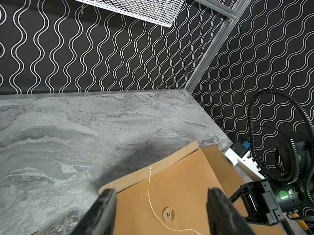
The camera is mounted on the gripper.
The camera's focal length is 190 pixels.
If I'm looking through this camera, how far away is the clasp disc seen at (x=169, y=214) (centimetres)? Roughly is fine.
41cm.
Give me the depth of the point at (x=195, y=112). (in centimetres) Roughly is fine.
86cm.
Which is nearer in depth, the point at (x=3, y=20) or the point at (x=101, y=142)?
The point at (x=3, y=20).
